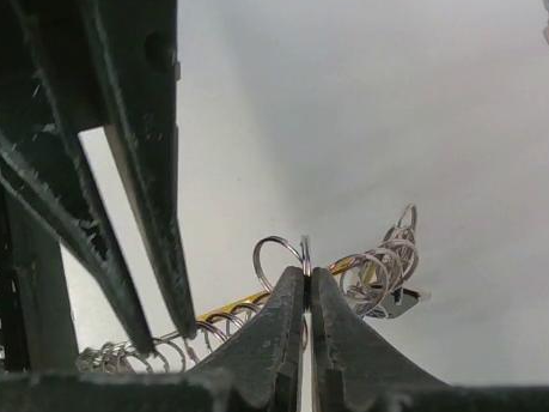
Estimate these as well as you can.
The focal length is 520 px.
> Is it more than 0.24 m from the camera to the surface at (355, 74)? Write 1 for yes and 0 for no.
1
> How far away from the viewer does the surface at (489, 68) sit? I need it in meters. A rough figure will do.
Roughly 0.39 m from the viewpoint.
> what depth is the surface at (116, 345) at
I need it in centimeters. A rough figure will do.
About 31 cm from the camera.
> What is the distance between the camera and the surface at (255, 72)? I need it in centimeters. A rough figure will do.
Close to 39 cm.
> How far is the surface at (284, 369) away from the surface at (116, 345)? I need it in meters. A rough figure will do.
It's about 0.26 m.
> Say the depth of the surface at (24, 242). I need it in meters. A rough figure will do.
Approximately 0.34 m.
